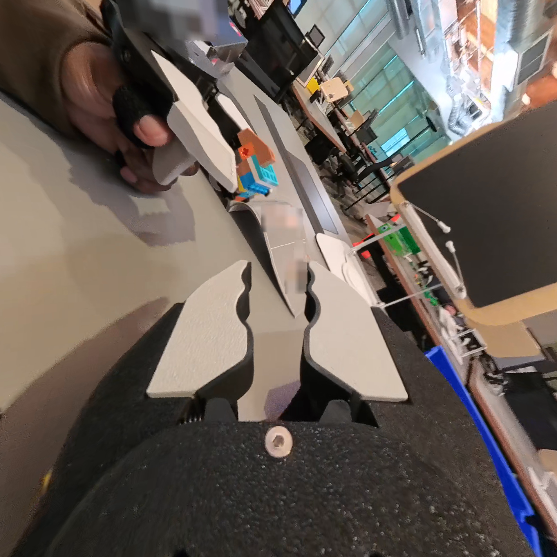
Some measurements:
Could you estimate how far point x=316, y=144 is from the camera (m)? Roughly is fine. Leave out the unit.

2.5

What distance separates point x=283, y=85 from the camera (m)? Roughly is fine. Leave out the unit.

2.0

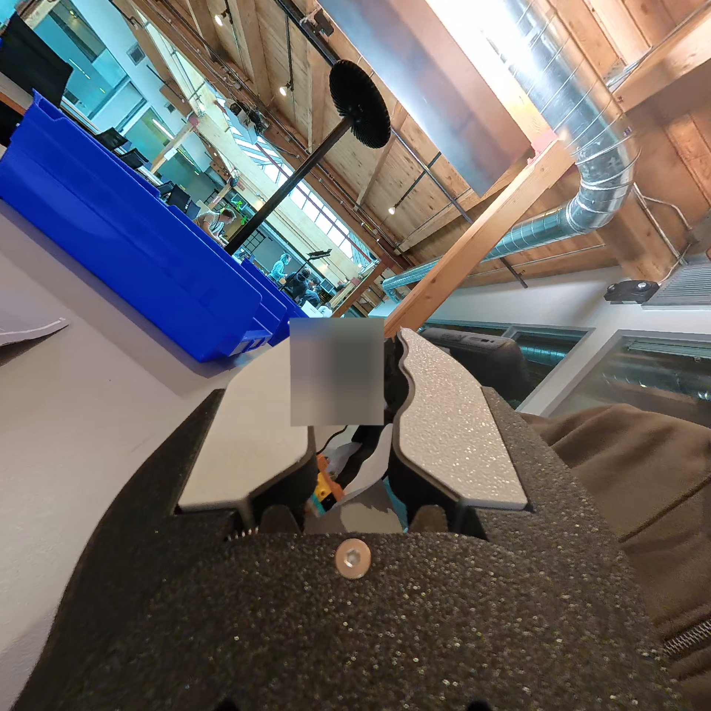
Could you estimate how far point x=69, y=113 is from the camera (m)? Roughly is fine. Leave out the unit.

3.6

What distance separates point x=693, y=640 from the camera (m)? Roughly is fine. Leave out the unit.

0.2

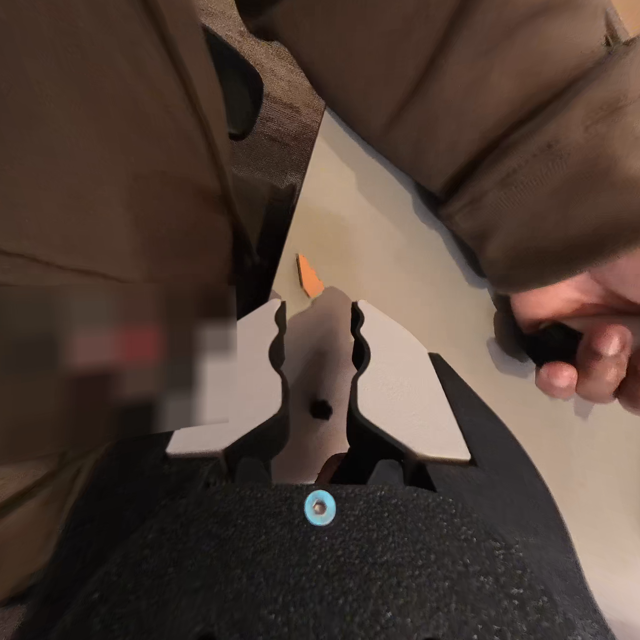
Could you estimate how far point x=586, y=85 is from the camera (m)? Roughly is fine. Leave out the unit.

0.1

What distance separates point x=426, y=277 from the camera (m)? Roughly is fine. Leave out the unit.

0.2

